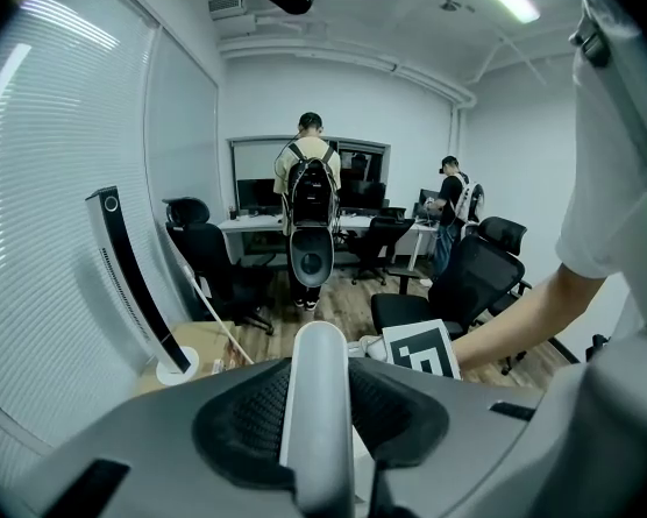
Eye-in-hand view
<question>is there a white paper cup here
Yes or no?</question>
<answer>No</answer>
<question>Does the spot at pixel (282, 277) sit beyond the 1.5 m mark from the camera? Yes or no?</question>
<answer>Yes</answer>
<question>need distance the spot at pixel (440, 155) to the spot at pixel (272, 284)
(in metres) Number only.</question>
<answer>3.10</answer>
